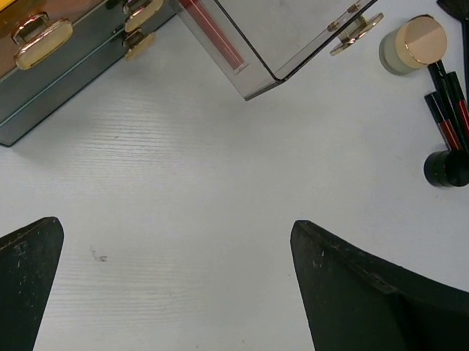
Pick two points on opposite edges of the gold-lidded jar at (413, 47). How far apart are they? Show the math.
Physical size: about 5.4 cm
Edge pixels: (402, 25), (423, 67)
Apparent size = sqrt((423 - 402)^2 + (67 - 25)^2) = 47 px
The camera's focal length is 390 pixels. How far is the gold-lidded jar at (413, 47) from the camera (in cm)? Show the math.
Distance from the camera = focal length * physical size / apparent size = 390 * 5.4 / 47 = 44.8 cm
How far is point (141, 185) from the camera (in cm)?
42.6
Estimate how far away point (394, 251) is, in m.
0.476
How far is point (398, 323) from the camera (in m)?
0.074
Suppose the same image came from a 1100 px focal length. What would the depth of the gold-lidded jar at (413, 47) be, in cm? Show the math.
Distance from the camera = focal length * physical size / apparent size = 1100 * 5.4 / 47 = 126.4 cm
